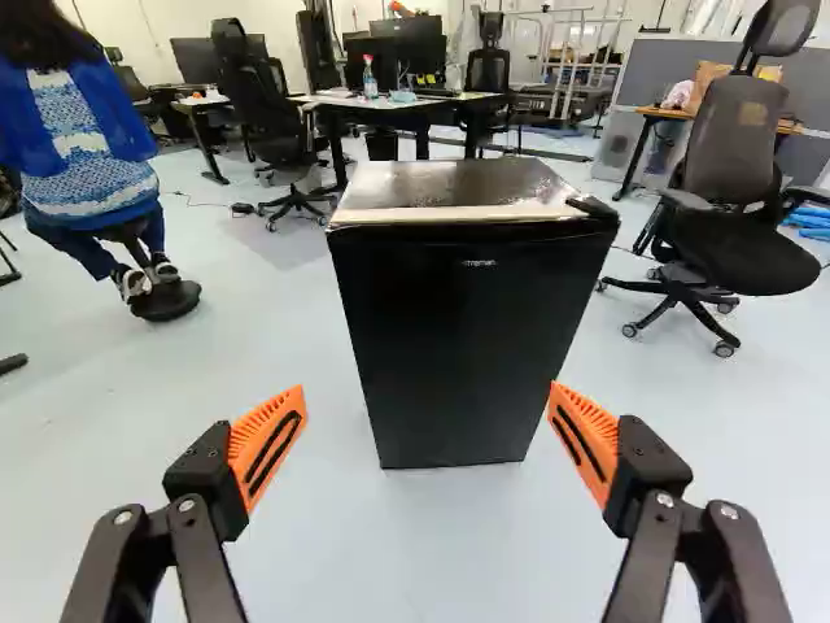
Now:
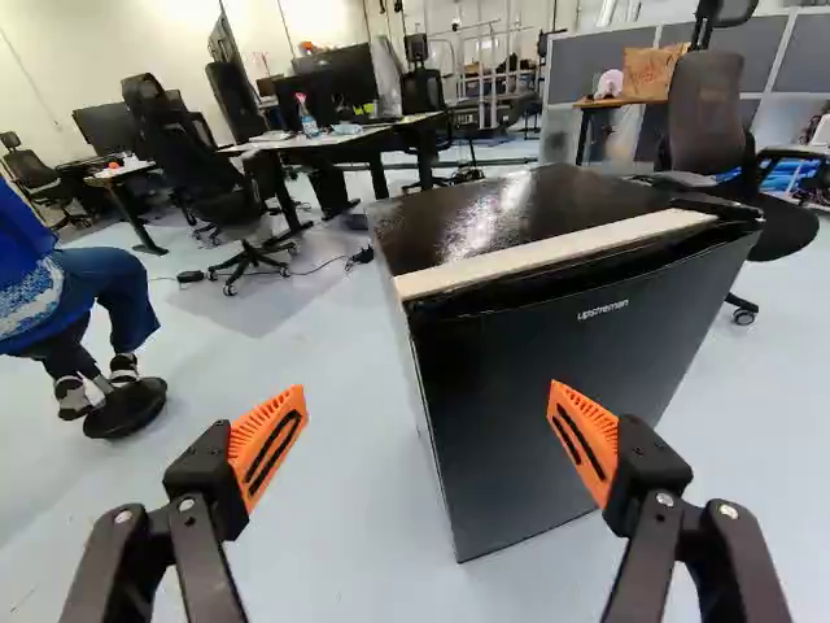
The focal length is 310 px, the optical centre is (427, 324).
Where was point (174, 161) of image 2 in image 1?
[243, 101]
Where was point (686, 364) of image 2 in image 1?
[567, 337]
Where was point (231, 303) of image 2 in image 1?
[270, 237]
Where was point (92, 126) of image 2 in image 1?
[184, 56]
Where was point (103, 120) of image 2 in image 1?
[193, 51]
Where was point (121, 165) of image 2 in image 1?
[203, 96]
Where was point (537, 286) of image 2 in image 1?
[421, 233]
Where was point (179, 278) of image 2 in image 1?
[233, 207]
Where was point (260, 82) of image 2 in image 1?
[344, 36]
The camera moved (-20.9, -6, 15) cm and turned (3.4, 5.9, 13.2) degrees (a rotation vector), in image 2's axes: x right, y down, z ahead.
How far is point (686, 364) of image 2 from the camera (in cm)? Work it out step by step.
In image 1: (567, 337)
Lens distortion: small
Without the rotation = (567, 337) rotated by (-3.4, -5.9, -13.2) degrees = (532, 327)
Disparity in x = 532 - 686 = -154 px
Pixels from centre = 532 - 427 = 105 px
Depth = (focal length · move right - pixels from centre · move ahead) / disparity = (310 · (-20.9) - 105 · 15) / (-154) = (-6479 - 1575) / (-154) = -8054 / (-154) = 52.3 cm
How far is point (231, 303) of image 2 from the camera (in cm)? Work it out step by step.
In image 1: (270, 237)
Lens distortion: small
Without the rotation = (270, 237) rotated by (-3.4, -5.9, -13.2) degrees = (215, 295)
Disparity in x = 215 - 231 = -16 px
Pixels from centre = 215 - 427 = -212 px
Depth = (focal length · move right - pixels from centre · move ahead) / disparity = (310 · (-20.9) - (-212) · 15) / (-16) = (-6479 - (-3180)) / (-16) = -3299 / (-16) = 206.2 cm
